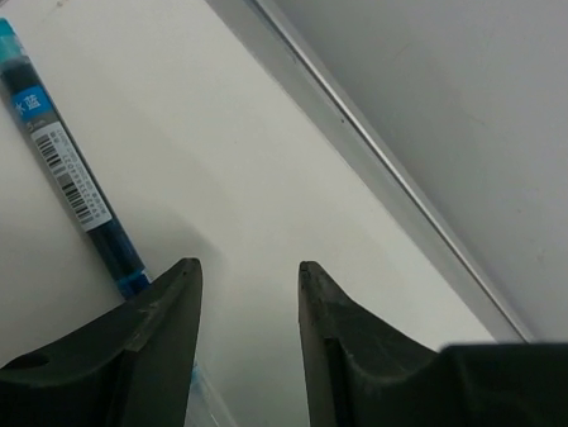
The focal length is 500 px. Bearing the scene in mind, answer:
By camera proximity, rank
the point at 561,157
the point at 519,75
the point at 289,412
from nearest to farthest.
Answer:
the point at 289,412 → the point at 519,75 → the point at 561,157

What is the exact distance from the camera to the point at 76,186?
0.136m

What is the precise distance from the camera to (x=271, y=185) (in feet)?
0.642

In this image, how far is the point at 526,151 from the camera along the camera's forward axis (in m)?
0.297

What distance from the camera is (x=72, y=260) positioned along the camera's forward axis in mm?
135

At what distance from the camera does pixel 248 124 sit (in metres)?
0.193

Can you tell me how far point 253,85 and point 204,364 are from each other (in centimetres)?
10.9

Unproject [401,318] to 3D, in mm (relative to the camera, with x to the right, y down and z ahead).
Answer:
(57, 51, 242)

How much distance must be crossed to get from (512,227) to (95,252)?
29.6 centimetres

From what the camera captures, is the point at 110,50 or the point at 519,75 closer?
the point at 110,50

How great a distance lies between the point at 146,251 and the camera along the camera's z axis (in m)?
0.152

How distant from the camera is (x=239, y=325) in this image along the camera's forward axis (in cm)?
17.2

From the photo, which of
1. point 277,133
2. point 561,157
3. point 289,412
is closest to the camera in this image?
point 289,412

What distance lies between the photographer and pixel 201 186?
0.563 ft

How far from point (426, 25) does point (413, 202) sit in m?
0.105

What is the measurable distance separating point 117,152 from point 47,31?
0.040 metres

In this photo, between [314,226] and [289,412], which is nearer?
[289,412]

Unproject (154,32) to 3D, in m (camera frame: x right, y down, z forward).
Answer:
(-0.045, -0.063, 0.169)

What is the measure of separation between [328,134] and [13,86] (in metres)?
0.162

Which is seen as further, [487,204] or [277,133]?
[487,204]

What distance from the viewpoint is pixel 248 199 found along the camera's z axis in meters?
0.186

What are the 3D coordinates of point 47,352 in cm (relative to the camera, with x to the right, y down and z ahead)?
(-3.9, 2.3, 7.8)
